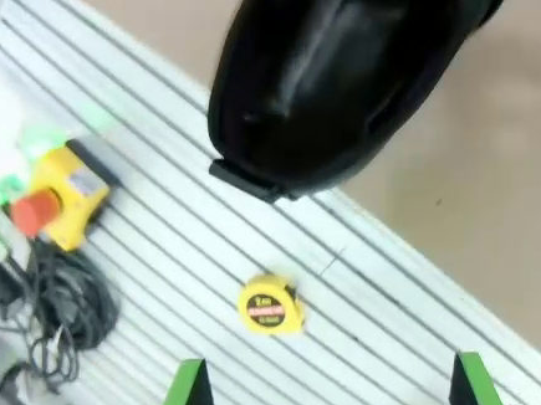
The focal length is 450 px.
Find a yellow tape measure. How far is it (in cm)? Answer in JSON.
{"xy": [269, 304], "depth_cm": 42.4}
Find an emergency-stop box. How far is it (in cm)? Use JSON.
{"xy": [56, 196], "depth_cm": 38.3}
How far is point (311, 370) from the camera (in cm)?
47.5
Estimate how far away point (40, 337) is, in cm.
51.6
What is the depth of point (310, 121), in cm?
13.2
